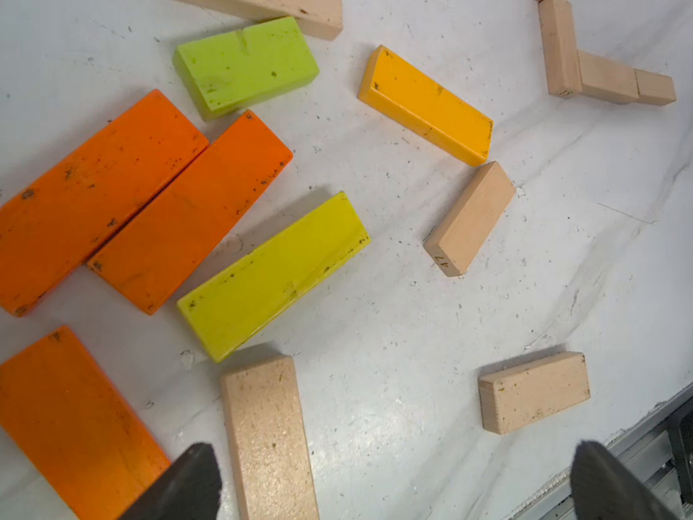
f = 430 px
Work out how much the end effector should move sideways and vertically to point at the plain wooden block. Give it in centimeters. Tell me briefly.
That's 5 cm to the left and 8 cm down.
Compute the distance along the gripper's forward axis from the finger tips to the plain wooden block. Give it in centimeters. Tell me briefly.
5 cm forward.
